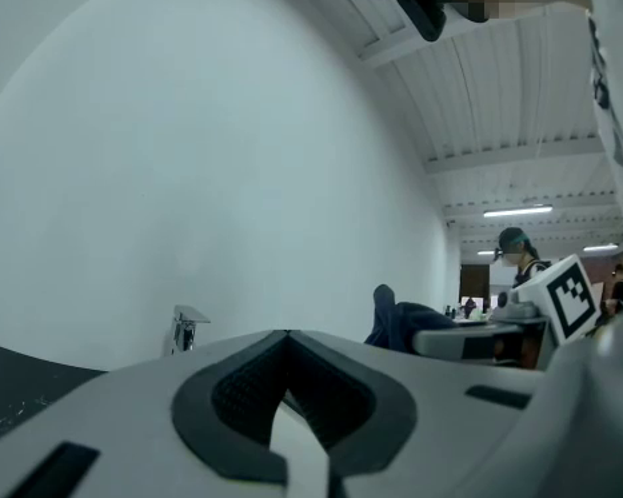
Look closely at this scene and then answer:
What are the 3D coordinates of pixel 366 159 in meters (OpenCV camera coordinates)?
(0.322, -0.503, 1.079)

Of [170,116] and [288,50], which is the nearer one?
[170,116]

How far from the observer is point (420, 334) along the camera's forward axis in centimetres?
17.9

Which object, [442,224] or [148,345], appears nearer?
[148,345]

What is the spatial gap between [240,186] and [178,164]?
17.5 cm

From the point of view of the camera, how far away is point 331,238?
2.687 ft

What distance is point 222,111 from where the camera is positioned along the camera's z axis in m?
0.450

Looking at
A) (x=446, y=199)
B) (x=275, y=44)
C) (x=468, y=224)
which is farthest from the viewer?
(x=468, y=224)

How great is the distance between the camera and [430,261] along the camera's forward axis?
2.310 metres

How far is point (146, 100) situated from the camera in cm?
29.8

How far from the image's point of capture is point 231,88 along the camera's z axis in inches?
18.23

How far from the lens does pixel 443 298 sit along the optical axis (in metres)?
3.269

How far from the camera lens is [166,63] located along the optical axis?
0.309 metres

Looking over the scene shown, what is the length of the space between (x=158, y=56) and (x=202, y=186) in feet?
1.272

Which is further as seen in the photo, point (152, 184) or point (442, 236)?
point (442, 236)

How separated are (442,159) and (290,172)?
265.4 centimetres

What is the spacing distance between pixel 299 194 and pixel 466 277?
4994 millimetres

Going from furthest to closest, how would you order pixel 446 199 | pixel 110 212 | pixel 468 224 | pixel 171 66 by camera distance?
pixel 468 224
pixel 446 199
pixel 171 66
pixel 110 212

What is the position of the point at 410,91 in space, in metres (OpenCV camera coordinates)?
(1.008, -1.480, 1.547)

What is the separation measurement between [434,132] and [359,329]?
2317mm

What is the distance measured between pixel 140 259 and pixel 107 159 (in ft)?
0.743

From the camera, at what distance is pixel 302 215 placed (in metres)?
0.689

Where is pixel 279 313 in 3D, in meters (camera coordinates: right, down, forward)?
(-0.098, 0.204, 0.620)
